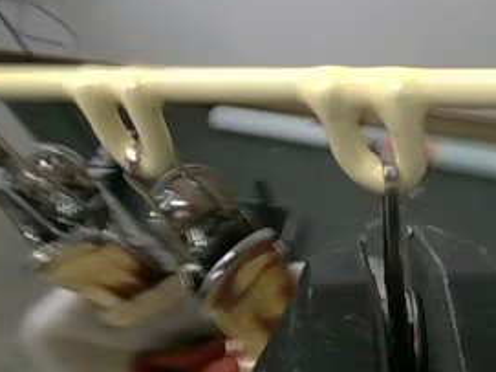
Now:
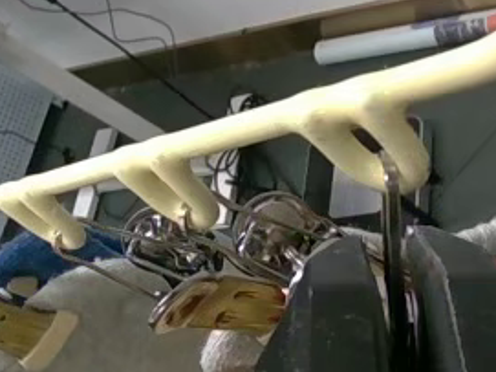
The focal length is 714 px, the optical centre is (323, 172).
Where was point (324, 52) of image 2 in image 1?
[223, 117]
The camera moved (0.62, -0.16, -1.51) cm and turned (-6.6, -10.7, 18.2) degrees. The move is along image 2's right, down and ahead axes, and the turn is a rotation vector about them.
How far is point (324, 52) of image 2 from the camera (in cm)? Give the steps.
In image 1: (223, 117)
Lens distortion: small
Without the rotation = (223, 117) rotated by (6.6, 10.7, -18.2) degrees = (329, 49)
Parallax in x = 329 - 324 = 5 px, too small to triangulate
Depth by eye ~ 133.2 cm
